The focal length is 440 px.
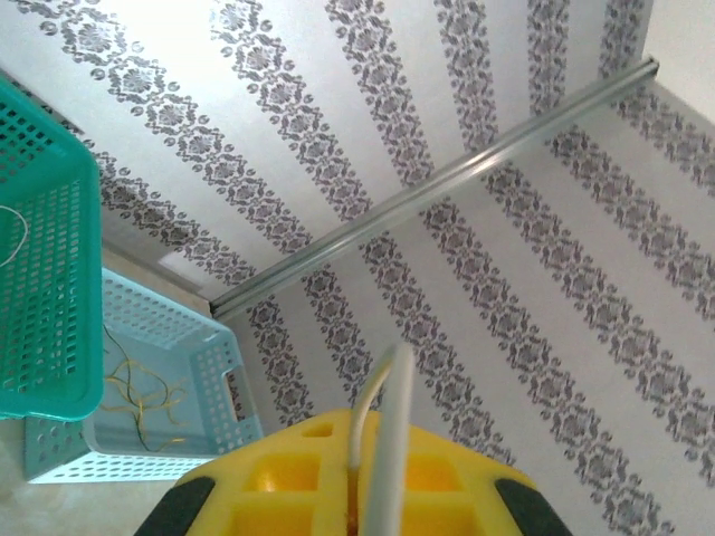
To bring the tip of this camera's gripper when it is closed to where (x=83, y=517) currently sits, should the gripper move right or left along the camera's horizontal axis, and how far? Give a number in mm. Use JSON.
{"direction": "left", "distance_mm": 248}

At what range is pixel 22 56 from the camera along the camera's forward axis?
44.8 centimetres

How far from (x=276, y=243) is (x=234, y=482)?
2.613 ft

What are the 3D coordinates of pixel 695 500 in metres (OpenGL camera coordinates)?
(0.440, -0.292, -0.555)

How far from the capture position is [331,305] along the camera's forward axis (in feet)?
2.789

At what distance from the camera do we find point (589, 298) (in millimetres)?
691

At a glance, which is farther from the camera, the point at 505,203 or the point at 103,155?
the point at 505,203

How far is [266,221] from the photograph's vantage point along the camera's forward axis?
786mm

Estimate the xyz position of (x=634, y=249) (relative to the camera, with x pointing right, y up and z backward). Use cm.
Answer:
(45.3, 3.5, -69.4)

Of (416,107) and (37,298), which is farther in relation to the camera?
(416,107)

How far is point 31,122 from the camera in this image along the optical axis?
469 mm

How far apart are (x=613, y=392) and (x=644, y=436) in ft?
0.212

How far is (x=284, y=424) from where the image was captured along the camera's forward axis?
78.8 cm

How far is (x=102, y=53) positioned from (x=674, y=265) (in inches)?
32.34

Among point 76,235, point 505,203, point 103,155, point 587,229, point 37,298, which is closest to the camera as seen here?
point 37,298

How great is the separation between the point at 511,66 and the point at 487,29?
95 millimetres

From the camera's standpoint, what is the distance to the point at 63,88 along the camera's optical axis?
0.486 metres

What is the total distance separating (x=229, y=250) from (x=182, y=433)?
1.119 feet

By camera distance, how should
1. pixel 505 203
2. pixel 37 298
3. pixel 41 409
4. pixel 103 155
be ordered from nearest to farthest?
pixel 41 409 → pixel 37 298 → pixel 103 155 → pixel 505 203

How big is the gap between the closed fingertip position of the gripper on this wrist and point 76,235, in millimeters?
459

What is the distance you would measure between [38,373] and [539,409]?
24.82 inches

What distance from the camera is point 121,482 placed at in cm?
45.9

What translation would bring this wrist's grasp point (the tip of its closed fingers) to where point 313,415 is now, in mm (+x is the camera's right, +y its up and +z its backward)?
(-66, -221, -682)

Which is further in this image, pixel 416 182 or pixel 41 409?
pixel 416 182

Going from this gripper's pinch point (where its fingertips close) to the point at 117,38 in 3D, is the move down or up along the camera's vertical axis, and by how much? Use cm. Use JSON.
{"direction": "up", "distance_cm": 28.5}

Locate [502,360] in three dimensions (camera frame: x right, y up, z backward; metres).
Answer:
(0.244, -0.142, -0.702)

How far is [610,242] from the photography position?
0.712 meters
